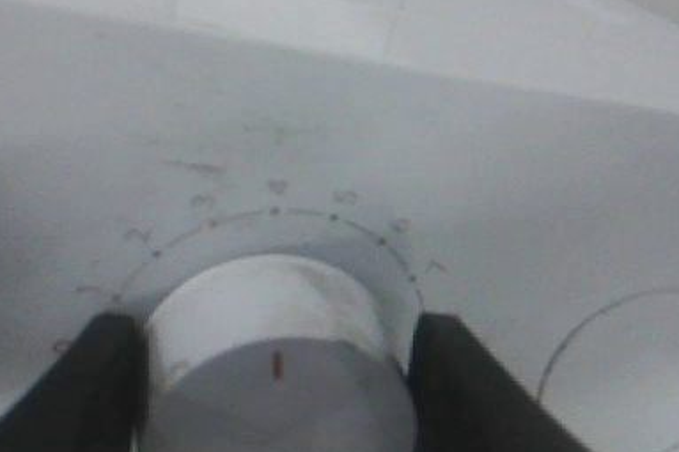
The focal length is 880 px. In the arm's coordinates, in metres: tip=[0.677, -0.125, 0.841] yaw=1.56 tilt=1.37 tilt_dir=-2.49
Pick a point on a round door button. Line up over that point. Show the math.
Round door button: pixel (640, 378)
Going straight down, the gripper lands at: (271, 389)
Gap right in the picture ≈ 0.006 m
Gap up in the picture ≈ 0.005 m
Picture right, in the arm's axes = (cos(yaw), sin(yaw)) = (cos(1.56), sin(1.56)) = (0.011, 1.000)
Picture up, in the arm's axes = (-sin(yaw), cos(yaw)) = (-1.000, 0.011)
Move = gap right * picture right + gap up * picture up = 0.006 * (0.011, 1.000) + 0.005 * (-1.000, 0.011) = (-0.005, 0.006) m
Target = tip + move = (0.677, -0.125) + (-0.005, 0.006) = (0.672, -0.119) m
Length of the move = sqrt((-0.005)^2 + 0.006^2) = 0.008 m
Lined up before moving (within 0.02 m)? 0.008 < 0.02, so yes
